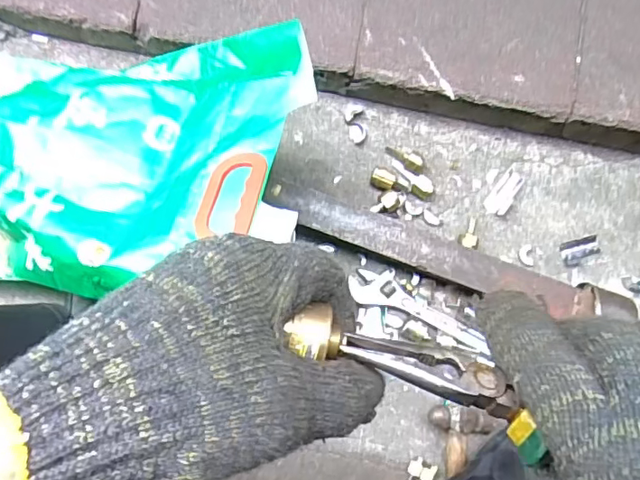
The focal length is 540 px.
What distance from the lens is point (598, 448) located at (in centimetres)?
17.0

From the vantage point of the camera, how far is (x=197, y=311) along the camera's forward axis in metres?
0.172

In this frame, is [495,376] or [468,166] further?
[468,166]

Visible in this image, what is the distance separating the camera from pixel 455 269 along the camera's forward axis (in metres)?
0.720

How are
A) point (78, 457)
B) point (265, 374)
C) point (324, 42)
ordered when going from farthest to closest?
point (324, 42)
point (265, 374)
point (78, 457)

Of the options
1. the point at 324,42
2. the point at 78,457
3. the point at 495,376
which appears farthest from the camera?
the point at 324,42

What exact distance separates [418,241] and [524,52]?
316mm

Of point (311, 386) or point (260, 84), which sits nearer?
point (311, 386)

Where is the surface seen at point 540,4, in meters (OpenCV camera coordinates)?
(0.322, -0.345, 0.793)

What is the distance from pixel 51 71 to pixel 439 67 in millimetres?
498

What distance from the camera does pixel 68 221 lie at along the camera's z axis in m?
0.520

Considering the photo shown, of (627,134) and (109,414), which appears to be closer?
(109,414)

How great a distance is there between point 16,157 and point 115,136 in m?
0.106

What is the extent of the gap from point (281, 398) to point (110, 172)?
0.456 metres

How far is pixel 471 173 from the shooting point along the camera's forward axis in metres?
0.800

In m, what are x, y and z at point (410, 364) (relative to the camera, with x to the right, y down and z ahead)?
(0.034, 0.047, 0.207)

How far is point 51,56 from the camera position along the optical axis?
0.802 m

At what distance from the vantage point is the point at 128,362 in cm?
16.2

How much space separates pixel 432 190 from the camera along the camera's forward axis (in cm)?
78.1

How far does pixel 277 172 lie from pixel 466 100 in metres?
0.283

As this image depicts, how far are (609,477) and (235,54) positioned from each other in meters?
0.556

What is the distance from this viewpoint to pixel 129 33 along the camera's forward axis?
765 mm

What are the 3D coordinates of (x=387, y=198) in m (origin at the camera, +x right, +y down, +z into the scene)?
(0.095, -0.058, 0.765)
